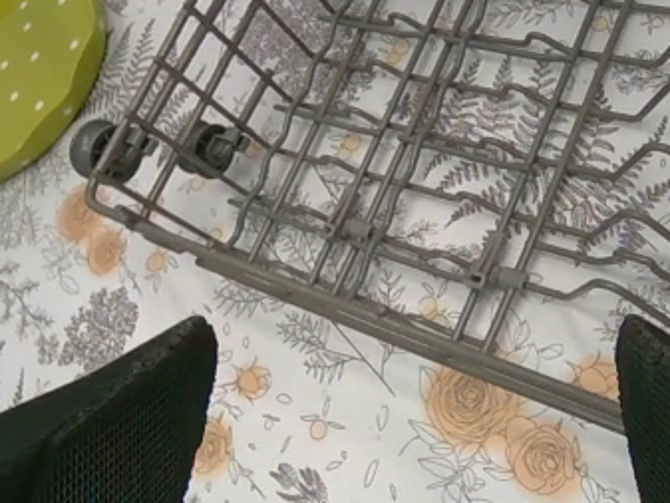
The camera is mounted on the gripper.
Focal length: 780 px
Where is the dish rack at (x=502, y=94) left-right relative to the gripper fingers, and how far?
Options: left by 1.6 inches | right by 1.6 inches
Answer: right by 1.6 inches
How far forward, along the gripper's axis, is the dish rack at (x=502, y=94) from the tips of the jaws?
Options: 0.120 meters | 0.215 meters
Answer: 0.215 meters
